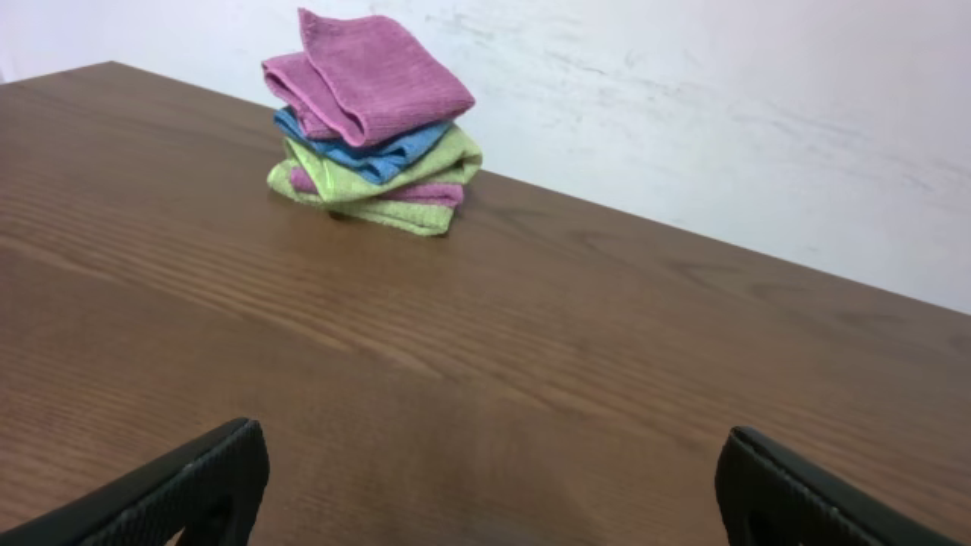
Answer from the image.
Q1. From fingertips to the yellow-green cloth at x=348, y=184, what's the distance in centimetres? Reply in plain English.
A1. 35.3 centimeters.

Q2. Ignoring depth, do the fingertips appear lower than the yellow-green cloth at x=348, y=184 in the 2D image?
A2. Yes.

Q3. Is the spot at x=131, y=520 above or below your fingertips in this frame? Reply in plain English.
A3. The spot at x=131, y=520 appears below the fingertips in the frame.

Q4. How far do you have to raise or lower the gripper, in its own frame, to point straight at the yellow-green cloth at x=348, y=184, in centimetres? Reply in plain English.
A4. Move the gripper 4.1 centimeters down.

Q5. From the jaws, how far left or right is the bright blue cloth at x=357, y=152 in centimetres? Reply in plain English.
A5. About 11.1 centimeters left, I think.

